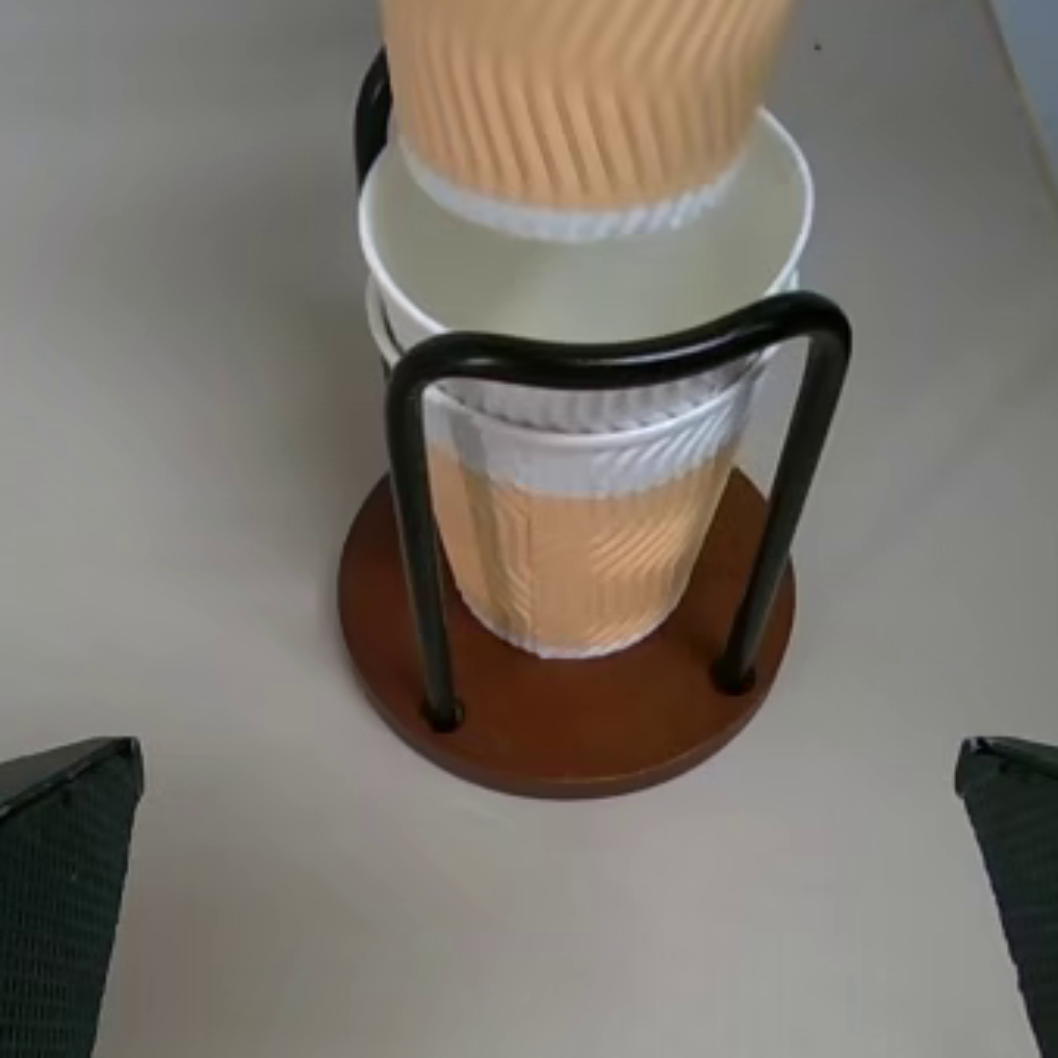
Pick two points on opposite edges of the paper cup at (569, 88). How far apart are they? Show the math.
Actual size ≈ 5.0 cm
Edges: (394, 88), (763, 88)
Size in the image = 763 - 394 = 369 px
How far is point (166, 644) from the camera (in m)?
0.290
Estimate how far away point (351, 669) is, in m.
0.283
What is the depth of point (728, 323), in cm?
16.3
